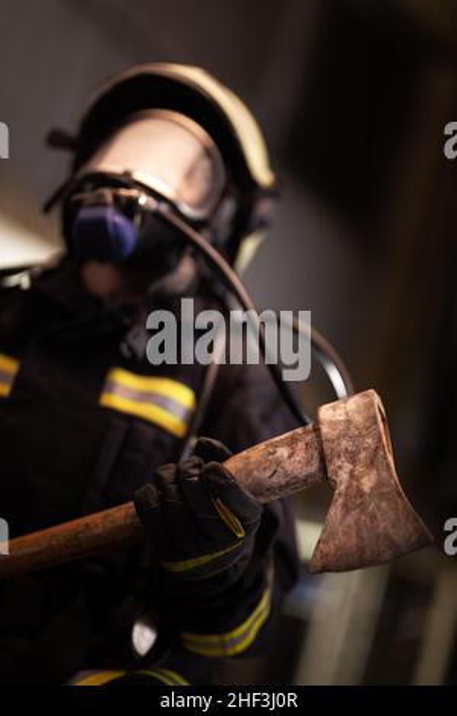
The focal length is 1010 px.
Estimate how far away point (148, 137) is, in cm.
128.9
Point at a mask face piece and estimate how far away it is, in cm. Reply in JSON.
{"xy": [165, 160], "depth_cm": 127.2}
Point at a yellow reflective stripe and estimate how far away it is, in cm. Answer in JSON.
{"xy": [230, 637], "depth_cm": 108.0}
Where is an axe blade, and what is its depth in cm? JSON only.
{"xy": [363, 491], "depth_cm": 88.9}
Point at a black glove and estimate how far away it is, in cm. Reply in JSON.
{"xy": [200, 518], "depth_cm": 91.8}
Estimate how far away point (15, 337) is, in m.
1.239
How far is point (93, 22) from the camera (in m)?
1.653
